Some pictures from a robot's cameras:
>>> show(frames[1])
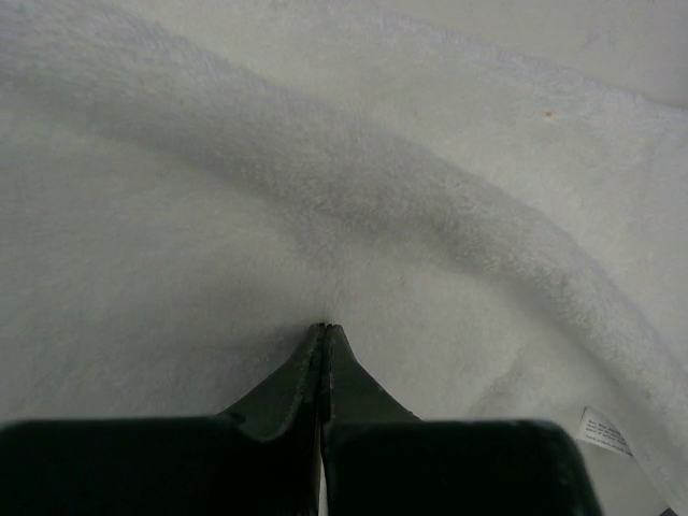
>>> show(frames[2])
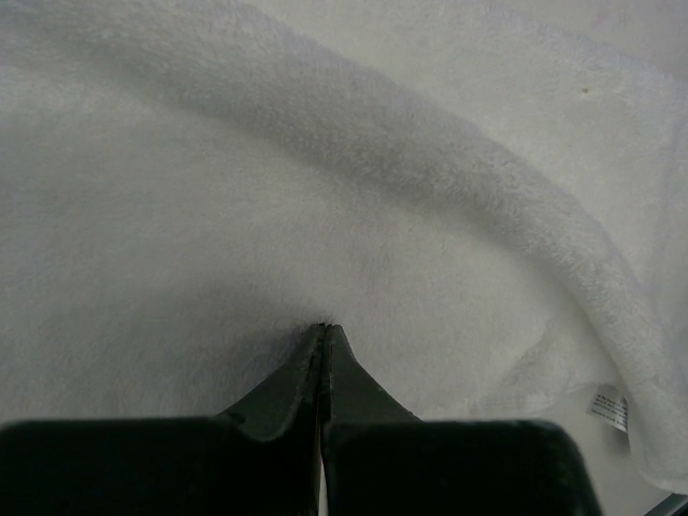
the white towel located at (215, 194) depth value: 12.7 cm
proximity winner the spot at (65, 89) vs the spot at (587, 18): the spot at (65, 89)
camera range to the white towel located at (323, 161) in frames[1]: 13.1 cm
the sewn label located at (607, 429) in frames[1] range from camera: 24.4 cm
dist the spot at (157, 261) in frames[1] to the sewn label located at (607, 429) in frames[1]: 26.0 cm
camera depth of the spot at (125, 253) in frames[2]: 11.9 cm
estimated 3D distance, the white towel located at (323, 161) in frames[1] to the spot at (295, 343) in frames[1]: 6.5 cm
